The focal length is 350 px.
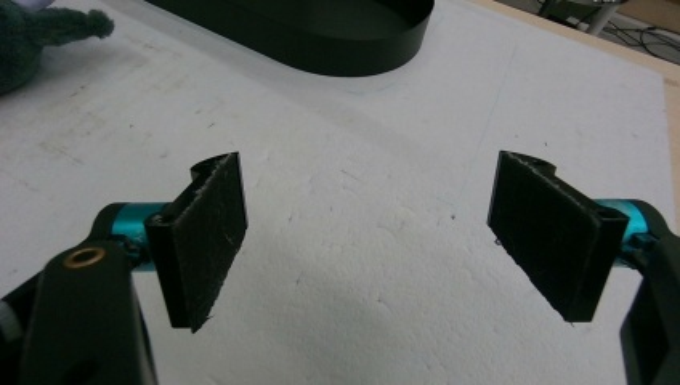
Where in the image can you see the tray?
[377,52]

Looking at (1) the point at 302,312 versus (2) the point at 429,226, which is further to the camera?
(2) the point at 429,226

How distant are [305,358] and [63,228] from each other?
0.126m

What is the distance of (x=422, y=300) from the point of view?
158 millimetres

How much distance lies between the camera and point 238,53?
25.2 centimetres

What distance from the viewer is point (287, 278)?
0.158m

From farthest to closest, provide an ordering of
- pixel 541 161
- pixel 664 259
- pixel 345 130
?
1. pixel 345 130
2. pixel 541 161
3. pixel 664 259

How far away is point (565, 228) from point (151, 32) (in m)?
0.288

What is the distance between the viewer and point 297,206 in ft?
0.594

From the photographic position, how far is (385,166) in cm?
20.4

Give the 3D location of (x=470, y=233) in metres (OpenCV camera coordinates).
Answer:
(0.069, 0.022, 0.183)

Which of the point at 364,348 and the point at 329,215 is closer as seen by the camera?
the point at 364,348

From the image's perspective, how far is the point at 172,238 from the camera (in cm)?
6.8

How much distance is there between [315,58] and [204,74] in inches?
2.97

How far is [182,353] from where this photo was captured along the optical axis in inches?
5.31

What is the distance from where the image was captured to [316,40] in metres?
0.230

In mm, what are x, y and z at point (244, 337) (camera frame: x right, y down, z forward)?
(-39, 59, 141)

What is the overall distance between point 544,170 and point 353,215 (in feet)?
0.338
